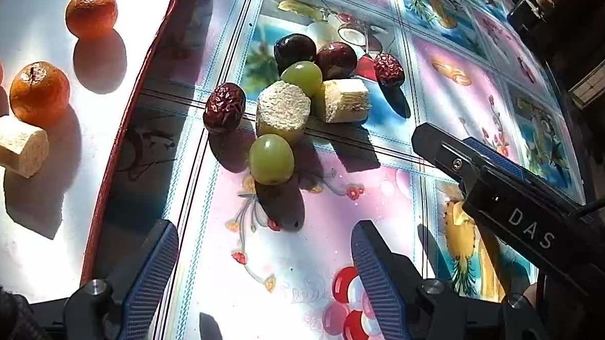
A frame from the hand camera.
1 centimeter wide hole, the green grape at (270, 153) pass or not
No
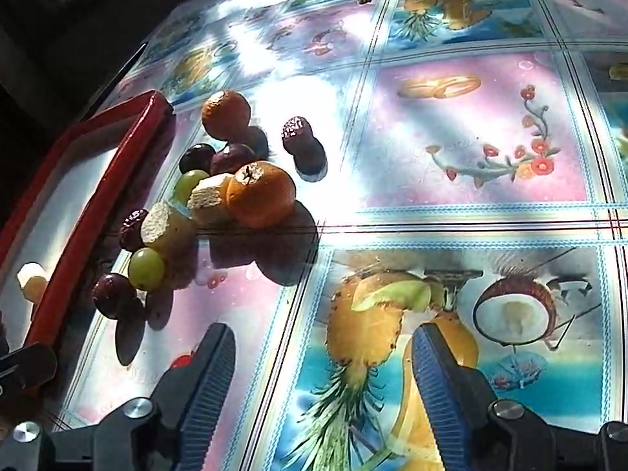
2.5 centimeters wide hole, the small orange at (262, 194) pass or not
No
